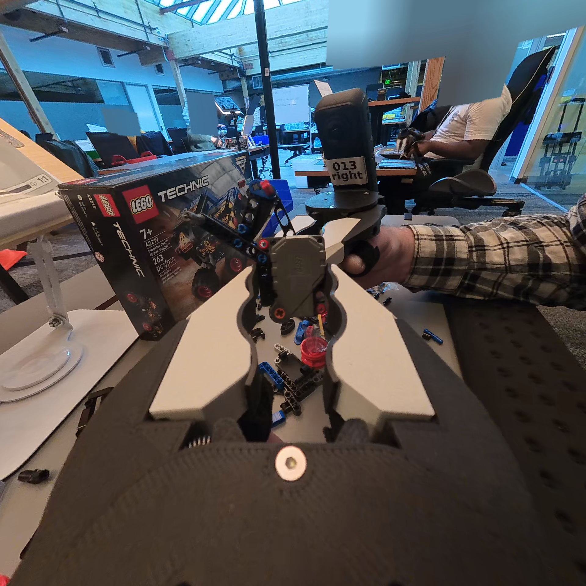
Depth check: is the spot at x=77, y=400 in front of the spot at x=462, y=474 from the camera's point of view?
no

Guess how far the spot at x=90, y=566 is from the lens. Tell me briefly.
About 0.038m from the camera.

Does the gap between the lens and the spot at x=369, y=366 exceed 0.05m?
yes

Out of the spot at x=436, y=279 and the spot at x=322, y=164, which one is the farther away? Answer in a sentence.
It would be the spot at x=322, y=164.

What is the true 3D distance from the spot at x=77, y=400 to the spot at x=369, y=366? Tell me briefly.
Around 0.317m, point to point.

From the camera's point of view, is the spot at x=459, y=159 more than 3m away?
no

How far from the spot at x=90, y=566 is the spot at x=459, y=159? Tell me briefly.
Close to 2.048m.

